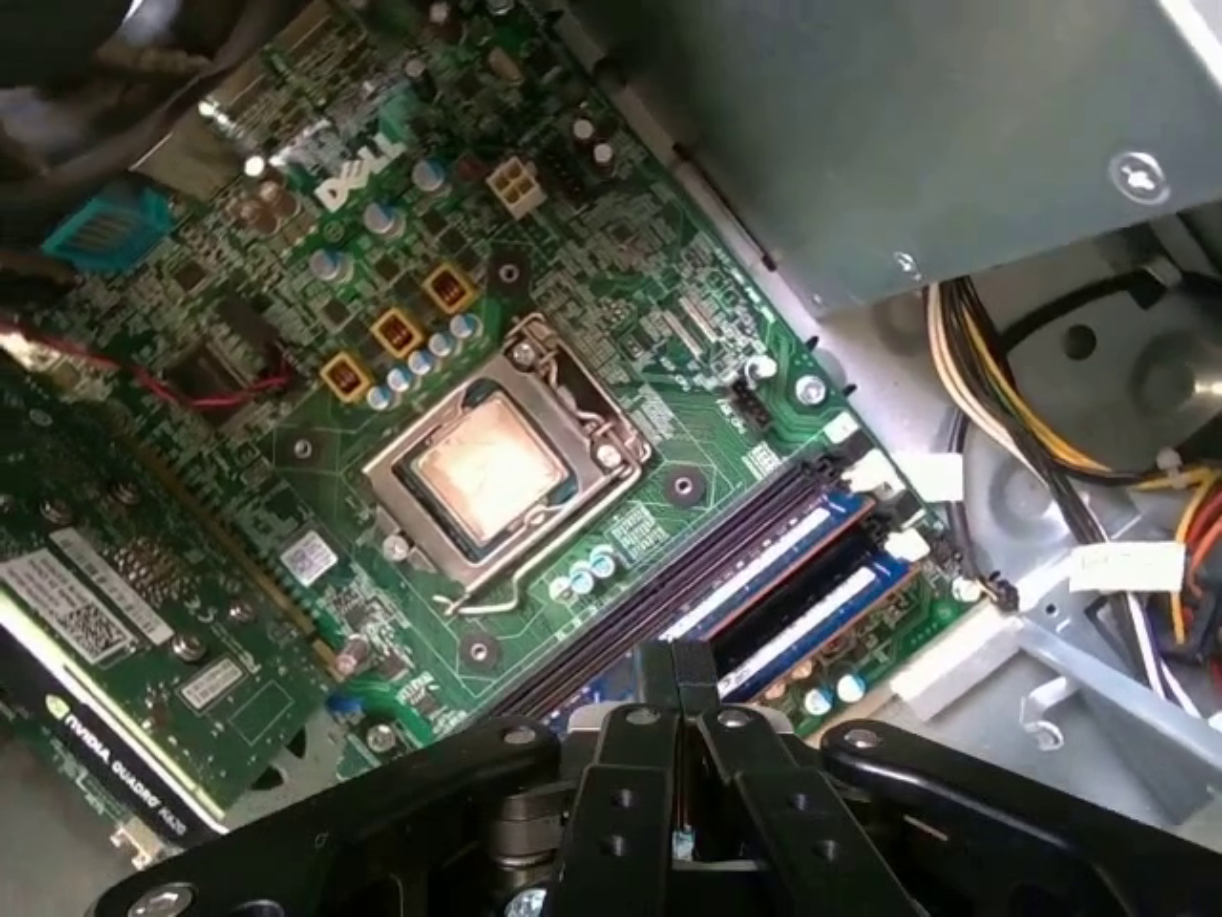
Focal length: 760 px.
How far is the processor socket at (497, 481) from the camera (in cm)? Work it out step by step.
True size ~ 7.0 cm
Opposite edges: (416, 557), (601, 386)
Apparent size = sqrt((601 - 416)**2 + (557 - 386)**2) = 252 px
Distance from the camera = focal length * true size / apparent size = 760 * 7.0 / 252 = 21.1 cm
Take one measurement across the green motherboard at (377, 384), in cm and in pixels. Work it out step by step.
True size ~ 16.8 cm
Opposite edges: (100, 603), (659, 164)
Apparent size = sqrt((659 - 100)**2 + (603 - 164)**2) = 711 px
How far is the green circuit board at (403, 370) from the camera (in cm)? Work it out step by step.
True size ~ 15.6 cm
Opposite edges: (225, 524), (652, 157)
Apparent size = sqrt((652 - 225)**2 + (524 - 157)**2) = 563 px
Distance from the camera = focal length * true size / apparent size = 760 * 15.6 / 563 = 21.1 cm
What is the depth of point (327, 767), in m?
0.18
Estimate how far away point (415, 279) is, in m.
0.20
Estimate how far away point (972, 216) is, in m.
0.11
